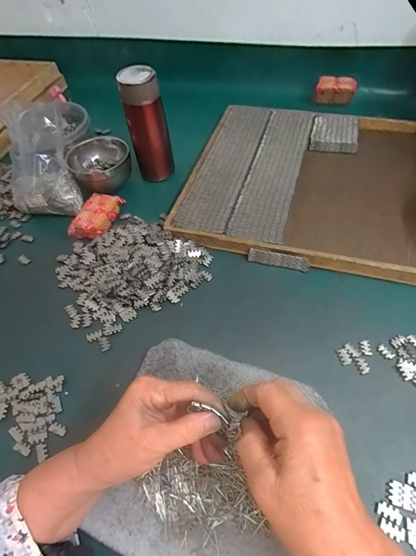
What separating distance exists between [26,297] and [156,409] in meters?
0.31

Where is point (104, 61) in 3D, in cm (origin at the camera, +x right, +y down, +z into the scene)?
(-26.0, -54.1, 84.8)

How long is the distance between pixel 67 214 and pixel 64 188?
1.70 inches

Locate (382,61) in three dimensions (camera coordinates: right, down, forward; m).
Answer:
(0.372, -0.448, 0.682)

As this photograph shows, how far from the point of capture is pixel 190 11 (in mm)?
771

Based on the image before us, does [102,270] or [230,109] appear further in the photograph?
[230,109]

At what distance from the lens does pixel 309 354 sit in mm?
357

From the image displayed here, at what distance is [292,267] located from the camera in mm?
440

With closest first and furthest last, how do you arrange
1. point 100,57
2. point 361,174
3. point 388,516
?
point 388,516 → point 361,174 → point 100,57

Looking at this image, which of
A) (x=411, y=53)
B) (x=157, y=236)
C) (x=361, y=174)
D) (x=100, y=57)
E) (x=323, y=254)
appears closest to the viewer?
(x=323, y=254)

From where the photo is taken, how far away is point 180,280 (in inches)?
17.29

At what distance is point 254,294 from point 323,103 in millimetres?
559

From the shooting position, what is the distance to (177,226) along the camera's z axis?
488 millimetres

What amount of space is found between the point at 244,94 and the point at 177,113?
198 millimetres

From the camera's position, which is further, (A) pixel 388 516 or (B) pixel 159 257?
(B) pixel 159 257

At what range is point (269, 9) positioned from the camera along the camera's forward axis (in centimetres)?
68.8

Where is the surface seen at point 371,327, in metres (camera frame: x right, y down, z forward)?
(0.205, 0.065, 0.370)

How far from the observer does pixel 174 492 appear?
26.8 centimetres

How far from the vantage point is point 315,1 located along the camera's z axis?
2.124 ft

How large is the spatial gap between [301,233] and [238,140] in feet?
0.84

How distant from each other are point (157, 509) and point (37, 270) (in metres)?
0.38

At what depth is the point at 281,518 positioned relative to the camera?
17.1 centimetres

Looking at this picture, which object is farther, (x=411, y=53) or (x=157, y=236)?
(x=411, y=53)
